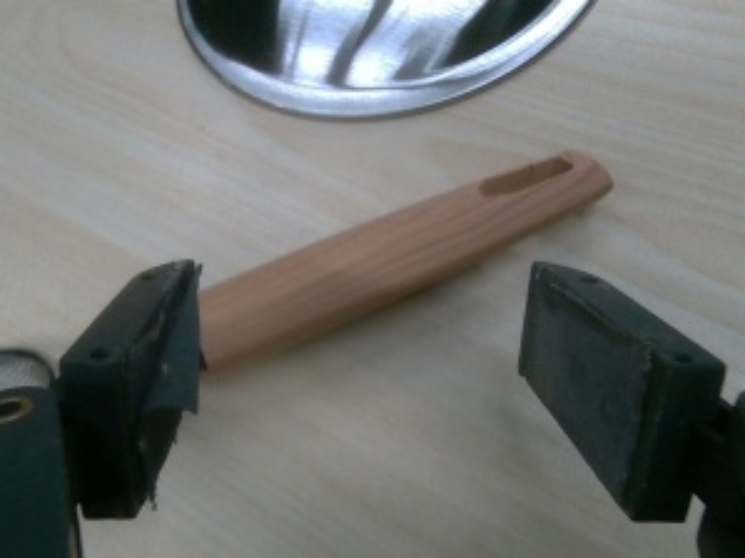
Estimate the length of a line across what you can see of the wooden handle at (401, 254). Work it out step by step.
Real size ≈ 1.9 cm
Opposite edges: (387, 218), (416, 290)
Apparent size = √((416 - 387)² + (290 - 218)²) = 78 px
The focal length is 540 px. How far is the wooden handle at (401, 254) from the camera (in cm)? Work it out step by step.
Depth = focal length · real size / apparent size = 540 · 1.9 / 78 = 13.2 cm
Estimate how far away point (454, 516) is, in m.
0.122
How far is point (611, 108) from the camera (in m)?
0.142
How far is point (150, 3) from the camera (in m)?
0.194
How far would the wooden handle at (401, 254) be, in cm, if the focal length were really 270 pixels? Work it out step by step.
Depth = focal length · real size / apparent size = 270 · 1.9 / 78 = 6.6 cm
